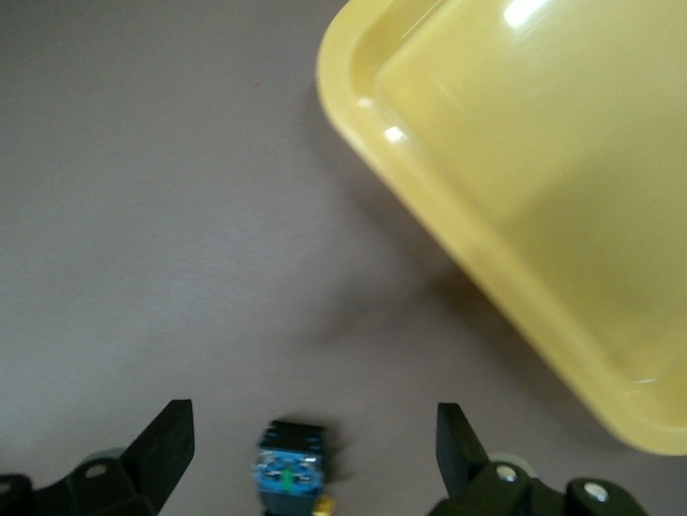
far object the spot at (220,364) vs the spot at (534,139):
the spot at (220,364)
camera depth of the spot at (216,356):
9.7 inches
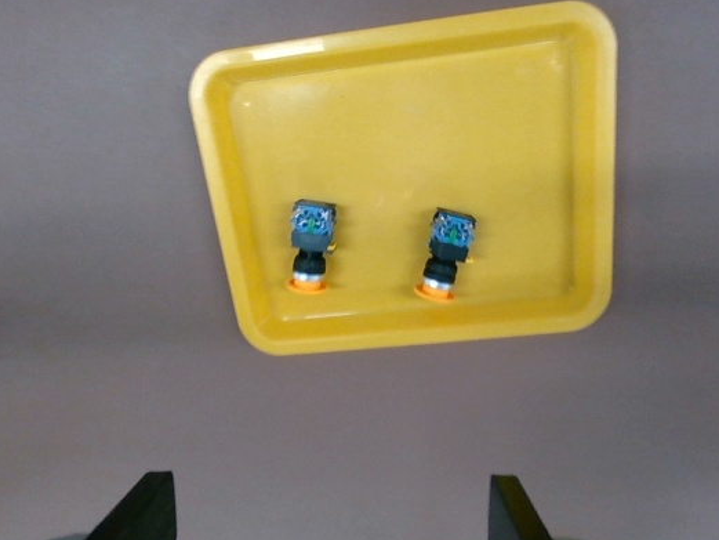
far object the spot at (308,466) vs the spot at (647,238):
the spot at (308,466)
camera depth of the spot at (10,328):
21.7 inches
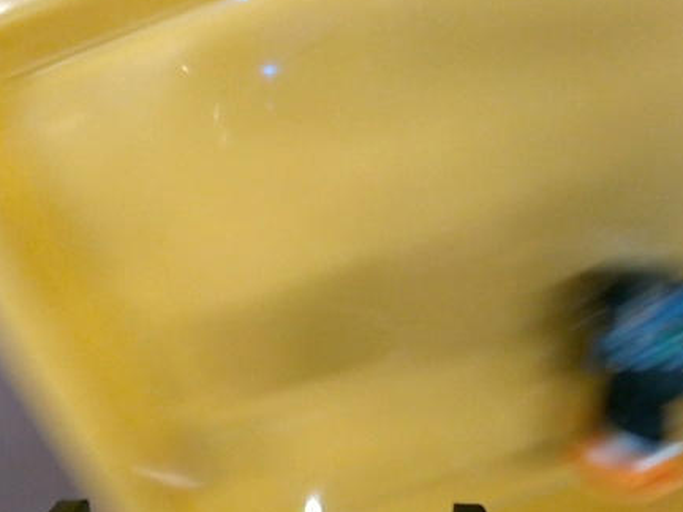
far object the spot at (354,283) vs the spot at (127,46):
the spot at (354,283)
camera depth of the spot at (351,348):
9.0 inches
